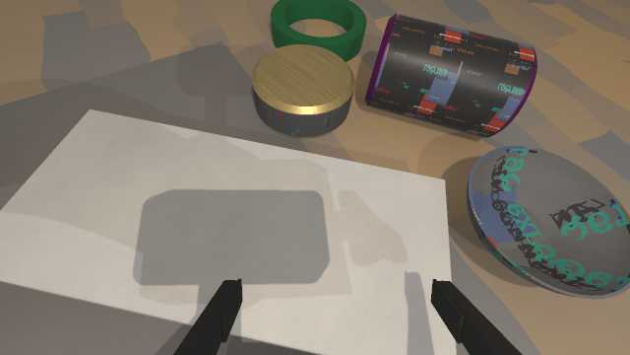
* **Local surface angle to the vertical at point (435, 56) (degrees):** 54
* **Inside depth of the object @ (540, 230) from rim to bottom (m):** 0.033
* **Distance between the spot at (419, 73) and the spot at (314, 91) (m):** 0.078
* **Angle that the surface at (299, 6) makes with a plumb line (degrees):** 0
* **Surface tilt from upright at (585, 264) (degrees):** 39
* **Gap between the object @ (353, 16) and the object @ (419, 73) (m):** 0.032
